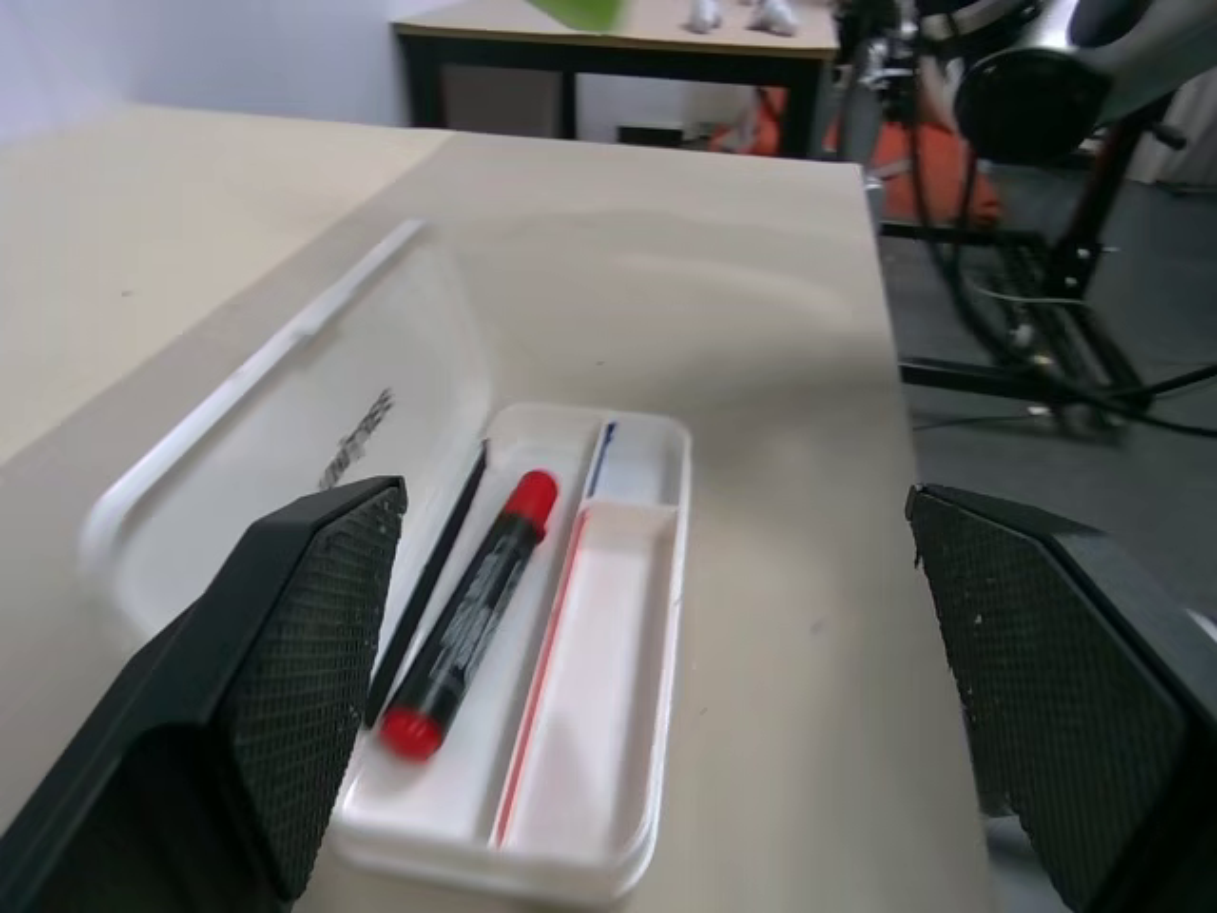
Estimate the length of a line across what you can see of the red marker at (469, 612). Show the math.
Real size ≈ 1.6 cm
Endpoints: (450, 601), (495, 626)
Size in pixels = sqrt((495 - 450)^2 + (626 - 601)^2) = 51 px
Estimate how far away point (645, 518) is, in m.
0.295
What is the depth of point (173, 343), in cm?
43.4
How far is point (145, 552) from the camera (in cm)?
15.3
